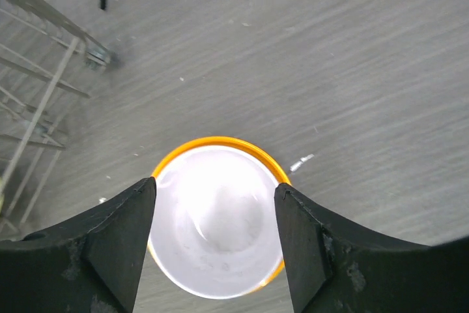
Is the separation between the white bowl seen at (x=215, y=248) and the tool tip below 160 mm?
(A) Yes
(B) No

A

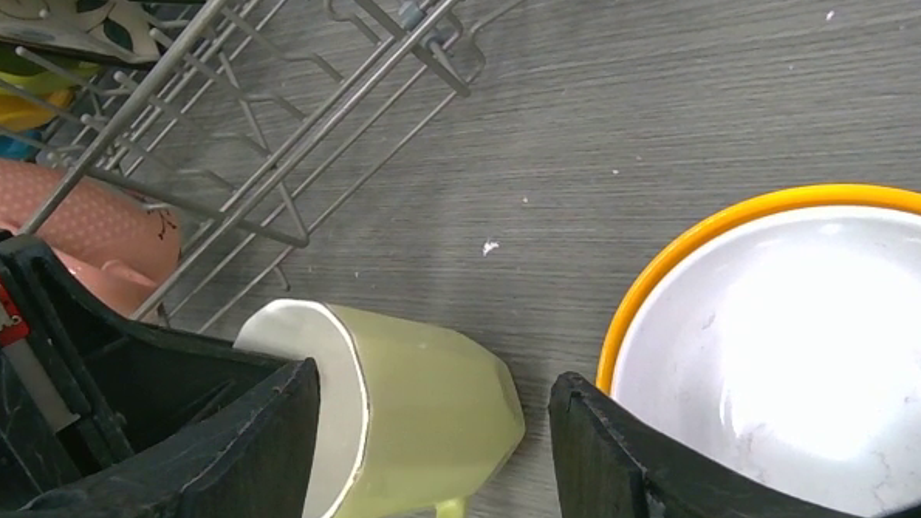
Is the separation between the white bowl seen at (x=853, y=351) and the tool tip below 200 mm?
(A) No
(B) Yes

B

